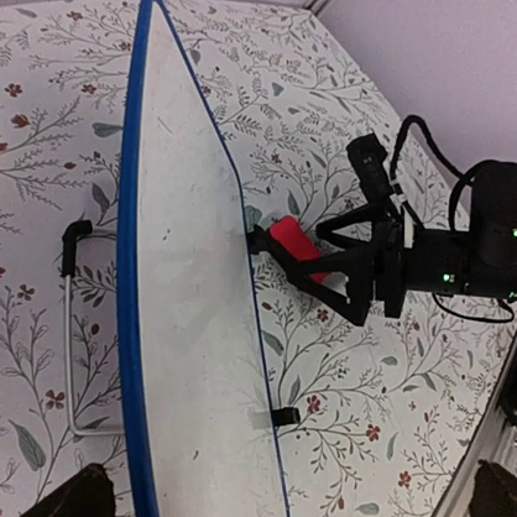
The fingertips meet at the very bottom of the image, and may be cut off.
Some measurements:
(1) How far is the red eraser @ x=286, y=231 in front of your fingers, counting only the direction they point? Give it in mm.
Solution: 306
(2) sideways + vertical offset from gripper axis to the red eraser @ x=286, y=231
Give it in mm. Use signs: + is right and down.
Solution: (-7, 40)
